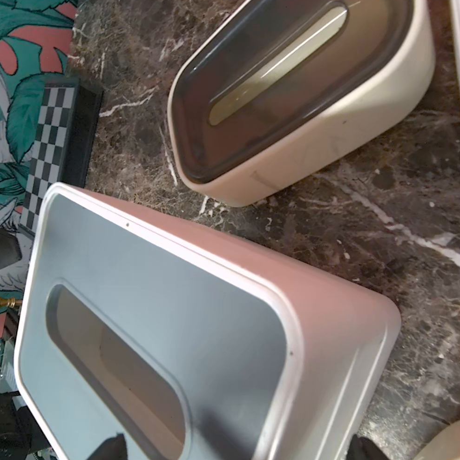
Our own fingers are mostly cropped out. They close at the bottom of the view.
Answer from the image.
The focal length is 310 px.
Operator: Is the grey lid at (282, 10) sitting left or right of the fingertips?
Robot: Right
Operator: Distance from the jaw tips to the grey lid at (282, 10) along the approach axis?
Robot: 21.6 cm
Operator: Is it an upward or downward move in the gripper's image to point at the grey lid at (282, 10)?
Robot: Up
